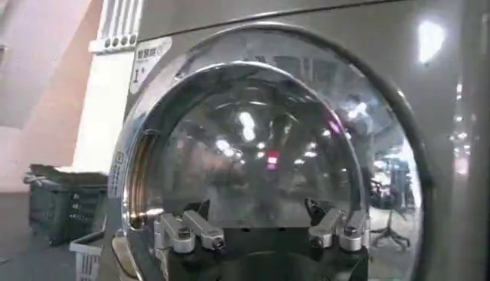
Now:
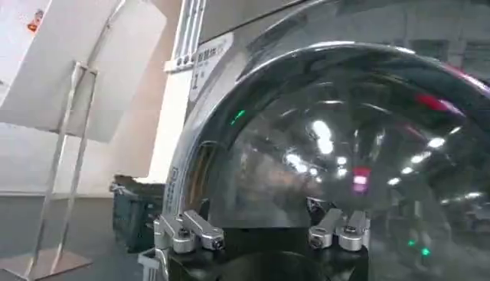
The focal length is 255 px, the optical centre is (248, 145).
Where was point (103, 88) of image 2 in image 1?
[14, 67]
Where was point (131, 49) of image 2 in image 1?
[48, 25]
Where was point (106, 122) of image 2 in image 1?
[18, 105]
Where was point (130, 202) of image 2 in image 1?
[53, 193]
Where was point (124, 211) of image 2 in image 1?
[45, 203]
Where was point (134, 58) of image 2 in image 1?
[53, 35]
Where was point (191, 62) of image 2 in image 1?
[121, 45]
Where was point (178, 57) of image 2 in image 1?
[106, 38]
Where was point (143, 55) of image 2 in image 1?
[64, 33]
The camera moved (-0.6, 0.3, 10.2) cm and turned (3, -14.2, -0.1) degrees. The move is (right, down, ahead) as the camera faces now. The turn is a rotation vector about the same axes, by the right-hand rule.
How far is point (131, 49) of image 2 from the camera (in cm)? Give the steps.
In image 1: (48, 25)
Lens distortion: small
Without the rotation = (48, 25) rotated by (-3, 14.2, 0.1) degrees = (138, 56)
Disparity in x = 138 - 131 = 7 px, too small to triangulate
Depth ≈ 147.9 cm
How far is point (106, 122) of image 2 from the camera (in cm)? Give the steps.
In image 1: (18, 105)
Lens distortion: small
Without the rotation = (18, 105) rotated by (-3, 14.2, 0.1) degrees = (114, 124)
Disparity in x = 114 - 106 = 8 px, too small to triangulate
Depth ≈ 150.4 cm
